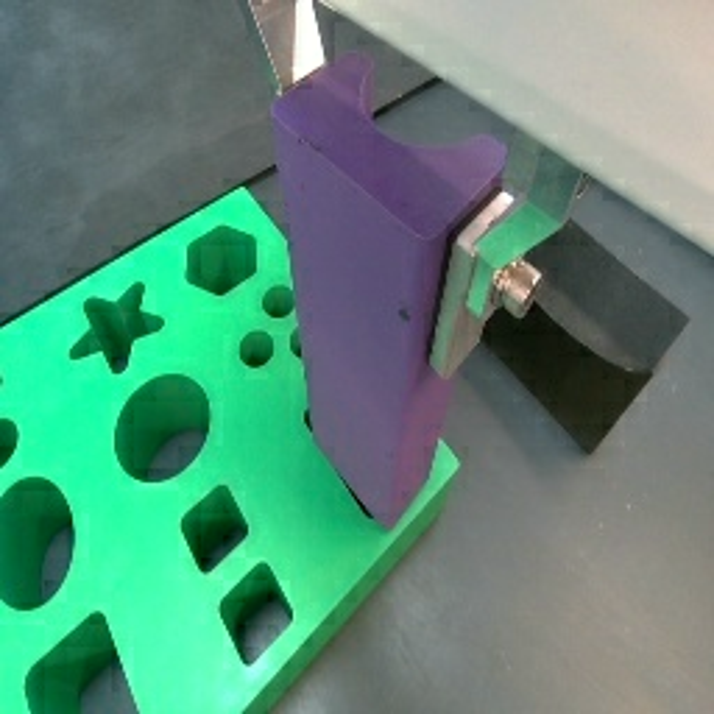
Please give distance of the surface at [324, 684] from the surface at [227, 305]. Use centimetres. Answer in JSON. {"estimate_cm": 18.0}
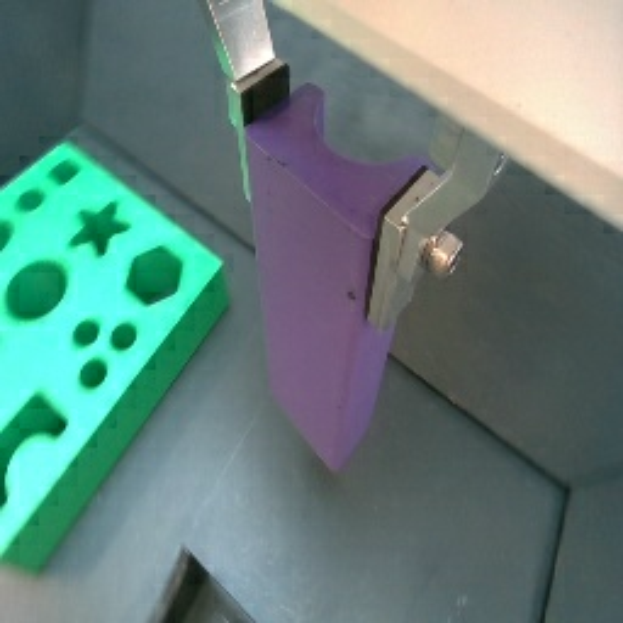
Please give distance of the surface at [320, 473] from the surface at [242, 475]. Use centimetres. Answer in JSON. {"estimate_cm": 6.6}
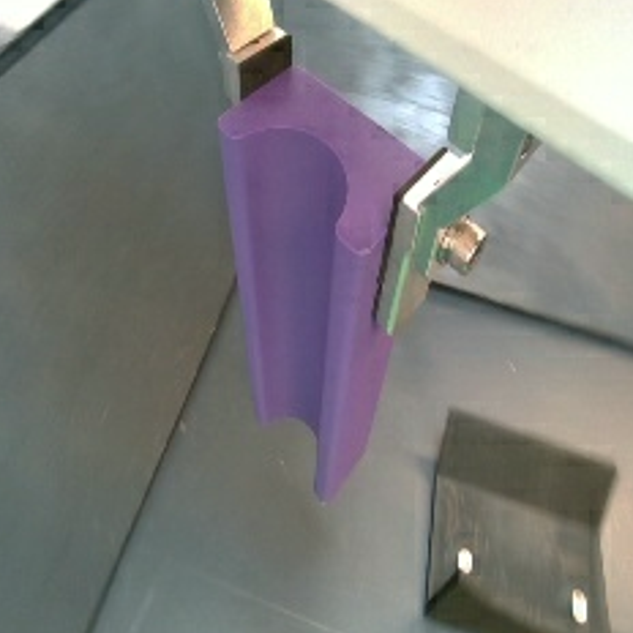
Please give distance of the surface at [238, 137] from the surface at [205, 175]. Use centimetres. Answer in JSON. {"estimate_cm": 28.0}
